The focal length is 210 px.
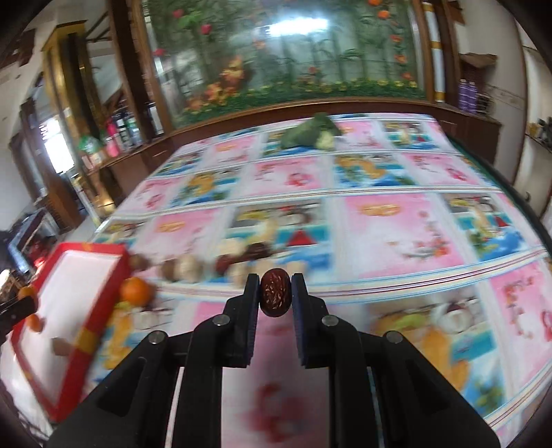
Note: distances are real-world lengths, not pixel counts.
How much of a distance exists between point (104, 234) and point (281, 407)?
1.345 feet

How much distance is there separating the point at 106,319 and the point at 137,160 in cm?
145.9

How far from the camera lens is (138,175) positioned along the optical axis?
4.393 feet

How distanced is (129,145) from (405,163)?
1.859 m

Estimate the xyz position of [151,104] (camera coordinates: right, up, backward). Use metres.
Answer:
(-0.910, 0.913, -1.195)

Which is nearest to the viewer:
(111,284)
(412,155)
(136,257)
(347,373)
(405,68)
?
(347,373)

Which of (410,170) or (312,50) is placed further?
(312,50)

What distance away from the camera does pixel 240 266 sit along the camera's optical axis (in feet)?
0.611

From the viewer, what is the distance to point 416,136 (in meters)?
0.383

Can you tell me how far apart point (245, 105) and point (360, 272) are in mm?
1294

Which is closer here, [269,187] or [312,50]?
[269,187]

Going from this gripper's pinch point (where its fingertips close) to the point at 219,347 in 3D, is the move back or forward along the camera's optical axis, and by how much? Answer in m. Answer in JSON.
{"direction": "back", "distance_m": 0.065}

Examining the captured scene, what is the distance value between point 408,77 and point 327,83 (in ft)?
1.791

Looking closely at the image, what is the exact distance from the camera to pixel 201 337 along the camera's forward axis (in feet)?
0.211

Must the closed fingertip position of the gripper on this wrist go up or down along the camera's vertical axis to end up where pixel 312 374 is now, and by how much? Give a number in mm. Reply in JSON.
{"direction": "down", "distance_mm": 65}

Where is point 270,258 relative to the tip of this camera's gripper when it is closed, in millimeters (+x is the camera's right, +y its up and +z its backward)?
(-4, 5, -81)

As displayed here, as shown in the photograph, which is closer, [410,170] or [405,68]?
[410,170]

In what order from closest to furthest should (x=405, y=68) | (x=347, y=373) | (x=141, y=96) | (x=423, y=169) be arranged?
(x=347, y=373)
(x=423, y=169)
(x=405, y=68)
(x=141, y=96)

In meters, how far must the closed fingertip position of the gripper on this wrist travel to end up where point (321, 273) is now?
0.070

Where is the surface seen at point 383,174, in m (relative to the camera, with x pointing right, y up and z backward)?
(0.170, 0.081, -0.290)

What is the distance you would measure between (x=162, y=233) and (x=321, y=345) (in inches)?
11.33

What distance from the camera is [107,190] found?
5.236 ft

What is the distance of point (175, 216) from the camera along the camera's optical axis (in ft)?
1.031

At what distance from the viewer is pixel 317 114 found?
0.377 m

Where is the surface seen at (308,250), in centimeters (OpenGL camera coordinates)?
(3.5, -2.3, -20.9)

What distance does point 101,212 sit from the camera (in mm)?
1721

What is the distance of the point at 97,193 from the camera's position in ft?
5.184
